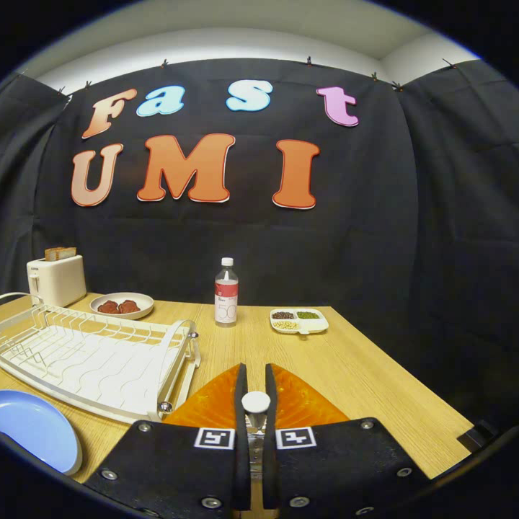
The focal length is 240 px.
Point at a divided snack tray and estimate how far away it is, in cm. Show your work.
Location: (299, 320)
Edge pixels: (269, 321), (327, 321)
Size in pixels = 327 - 269 = 58 px
Real size: about 15.0 cm
Depth = focal length * real size / size in pixels = 240 * 15.0 / 58 = 62.1 cm
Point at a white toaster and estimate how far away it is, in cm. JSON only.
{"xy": [56, 280], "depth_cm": 49.2}
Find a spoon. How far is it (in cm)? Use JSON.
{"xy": [255, 402], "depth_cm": 9.6}
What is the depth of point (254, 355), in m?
0.440
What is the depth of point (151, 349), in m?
0.397
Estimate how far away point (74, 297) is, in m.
0.589
